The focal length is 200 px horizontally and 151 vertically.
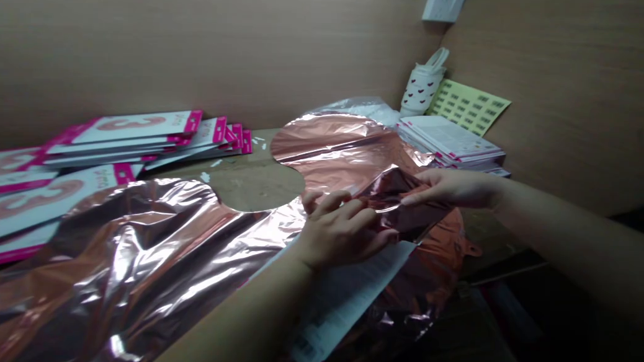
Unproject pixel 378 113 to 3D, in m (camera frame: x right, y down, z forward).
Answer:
(0.160, -0.256, 0.525)

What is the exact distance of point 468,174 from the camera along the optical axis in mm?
209

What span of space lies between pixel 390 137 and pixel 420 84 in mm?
209

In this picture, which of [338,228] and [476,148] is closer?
[338,228]

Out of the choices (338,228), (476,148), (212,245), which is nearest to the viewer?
(338,228)

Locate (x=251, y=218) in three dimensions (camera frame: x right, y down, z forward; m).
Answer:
(-0.112, 0.081, 0.361)

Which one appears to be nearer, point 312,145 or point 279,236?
point 279,236

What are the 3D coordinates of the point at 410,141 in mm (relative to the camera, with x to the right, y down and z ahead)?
(238, -140, 490)

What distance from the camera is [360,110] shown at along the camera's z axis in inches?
21.19

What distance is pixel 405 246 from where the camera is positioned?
0.24 m

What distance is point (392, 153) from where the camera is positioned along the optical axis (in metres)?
0.48

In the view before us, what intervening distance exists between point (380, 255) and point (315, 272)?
3.14 inches

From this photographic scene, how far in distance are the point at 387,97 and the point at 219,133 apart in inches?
19.19

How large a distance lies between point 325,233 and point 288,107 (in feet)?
1.69

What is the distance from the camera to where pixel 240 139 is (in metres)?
0.51

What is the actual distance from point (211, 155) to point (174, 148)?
0.204ft

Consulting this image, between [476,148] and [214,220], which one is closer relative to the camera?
[214,220]

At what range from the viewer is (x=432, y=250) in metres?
0.31

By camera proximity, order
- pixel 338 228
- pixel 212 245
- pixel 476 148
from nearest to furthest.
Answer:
1. pixel 338 228
2. pixel 212 245
3. pixel 476 148

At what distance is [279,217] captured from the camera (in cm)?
36.3

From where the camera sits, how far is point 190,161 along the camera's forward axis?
0.50 metres

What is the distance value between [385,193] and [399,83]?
500mm

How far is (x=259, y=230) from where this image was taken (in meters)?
0.35
